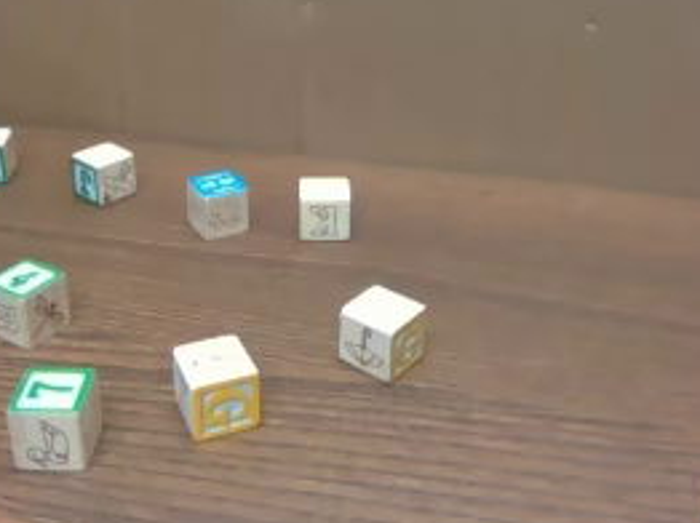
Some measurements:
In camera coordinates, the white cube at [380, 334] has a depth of 40.0 cm.
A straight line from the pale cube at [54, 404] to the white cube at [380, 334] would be 14.7 cm long.
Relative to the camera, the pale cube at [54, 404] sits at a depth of 34.4 cm.
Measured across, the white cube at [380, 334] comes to 4.3 cm.
